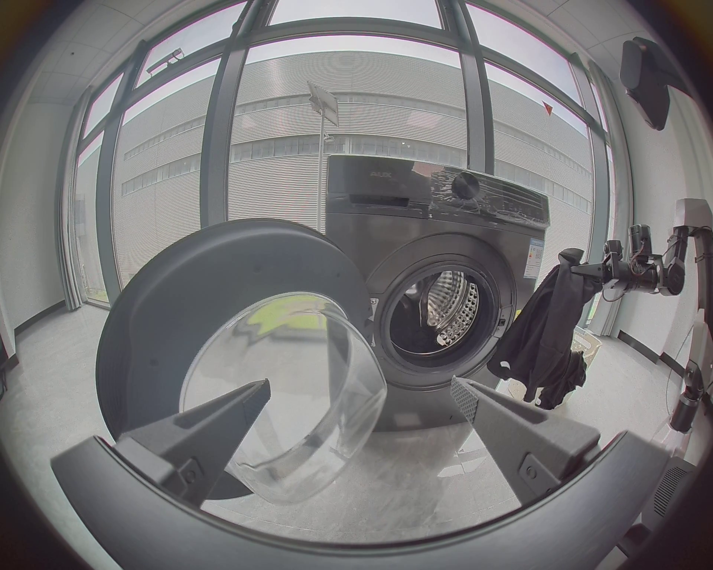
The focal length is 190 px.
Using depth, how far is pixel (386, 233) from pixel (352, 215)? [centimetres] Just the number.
7.9
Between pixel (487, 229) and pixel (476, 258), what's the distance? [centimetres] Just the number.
7.3
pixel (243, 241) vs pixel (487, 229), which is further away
pixel (487, 229)
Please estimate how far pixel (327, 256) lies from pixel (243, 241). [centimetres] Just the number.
11.6
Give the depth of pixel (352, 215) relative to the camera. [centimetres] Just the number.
37.1
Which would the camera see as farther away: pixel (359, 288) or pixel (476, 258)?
pixel (476, 258)
